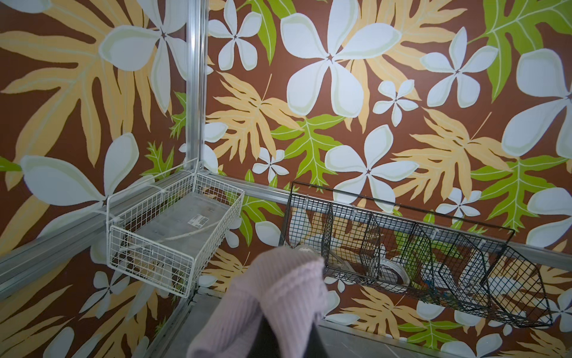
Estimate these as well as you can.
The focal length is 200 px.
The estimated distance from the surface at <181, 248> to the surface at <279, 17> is 0.499 m.
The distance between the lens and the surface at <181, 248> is 0.369 m.
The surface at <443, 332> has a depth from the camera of 0.643 m.
